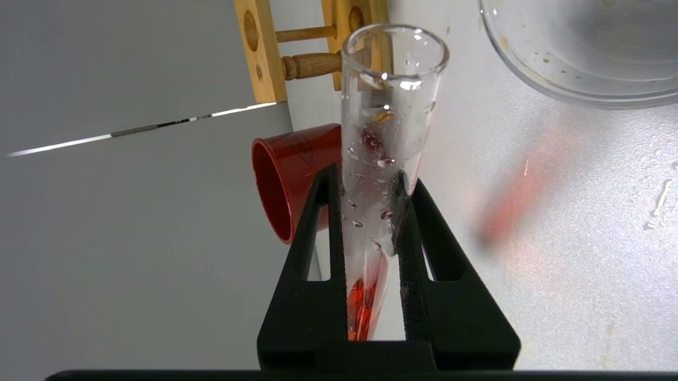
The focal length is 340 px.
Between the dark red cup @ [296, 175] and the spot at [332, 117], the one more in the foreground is the dark red cup @ [296, 175].
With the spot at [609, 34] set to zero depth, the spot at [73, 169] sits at 9.2 in.
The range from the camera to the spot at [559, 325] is 6.8 in.
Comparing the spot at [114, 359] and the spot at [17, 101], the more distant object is the spot at [114, 359].
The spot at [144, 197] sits 15.1 in from the camera.
